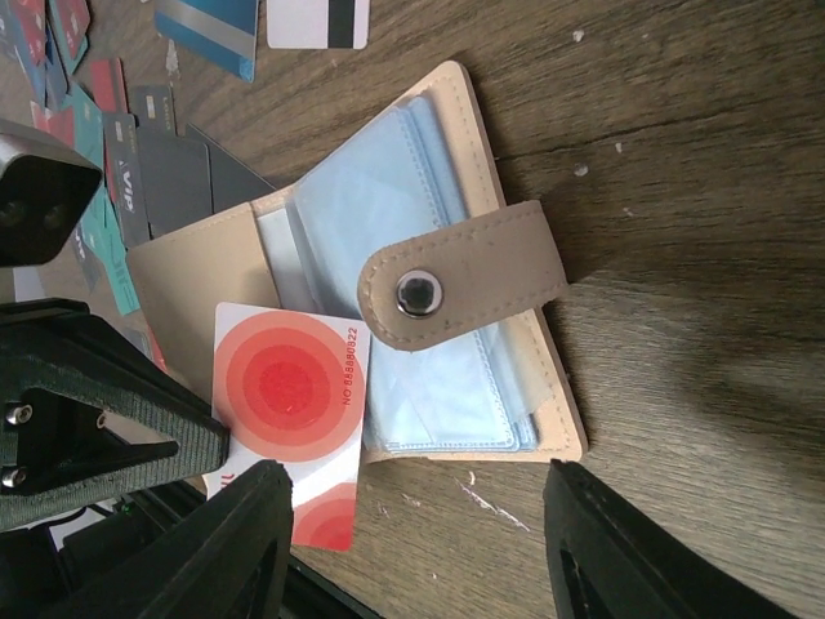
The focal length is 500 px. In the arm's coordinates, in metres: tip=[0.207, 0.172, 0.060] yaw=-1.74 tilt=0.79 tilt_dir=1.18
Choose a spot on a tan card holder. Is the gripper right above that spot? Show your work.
Tan card holder: at (494, 261)
Going straight down, the gripper lands at: (544, 412)
Offset right in the picture ≈ -0.004 m
Offset up in the picture ≈ 0.040 m
Picture right, in the arm's axes = (cos(yaw), sin(yaw)) = (cos(-1.74), sin(-1.74)) = (-0.168, -0.986)
Picture up, in the arm's axes = (-sin(yaw), cos(yaw)) = (0.986, -0.168)
Move = offset right × picture right + offset up × picture up = -0.004 × (-0.168, -0.986) + 0.040 × (0.986, -0.168) = (0.040, -0.003) m
New position = tip + move = (0.207, 0.172) + (0.040, -0.003) = (0.247, 0.169) m
Length of the move = √(0.040² + (-0.003)²) = 0.040 m
Lined up (within 0.02 m)? 0.040 ≥ 0.02, so no
